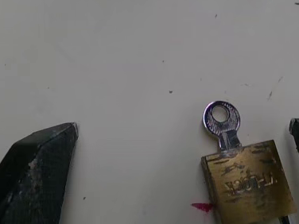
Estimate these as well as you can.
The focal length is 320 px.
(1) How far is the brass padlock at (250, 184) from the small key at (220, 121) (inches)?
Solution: 0.9 inches
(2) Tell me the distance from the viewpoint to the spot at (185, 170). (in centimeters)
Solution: 10.5 centimeters
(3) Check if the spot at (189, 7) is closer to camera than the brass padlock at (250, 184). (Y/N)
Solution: N
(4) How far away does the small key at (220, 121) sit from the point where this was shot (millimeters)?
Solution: 107 millimeters
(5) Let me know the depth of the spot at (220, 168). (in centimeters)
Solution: 9.6 centimeters
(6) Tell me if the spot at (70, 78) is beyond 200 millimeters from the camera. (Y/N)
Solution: N
